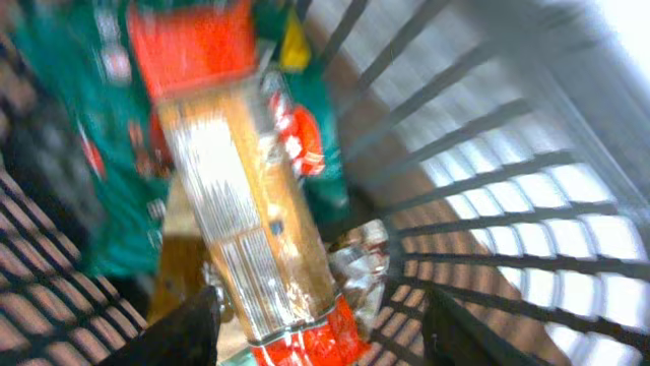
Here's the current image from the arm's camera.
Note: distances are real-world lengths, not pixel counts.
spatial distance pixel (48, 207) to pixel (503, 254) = 0.324 m
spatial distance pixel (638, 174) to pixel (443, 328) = 0.144 m
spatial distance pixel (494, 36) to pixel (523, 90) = 0.033 m
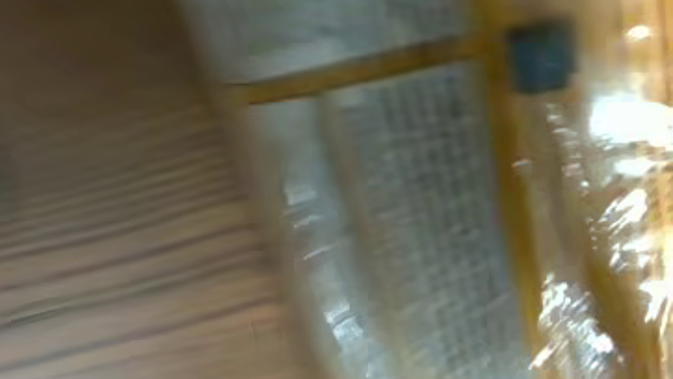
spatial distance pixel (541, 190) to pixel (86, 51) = 0.089 m
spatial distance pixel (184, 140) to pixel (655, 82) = 0.086 m
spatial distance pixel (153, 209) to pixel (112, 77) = 0.029 m
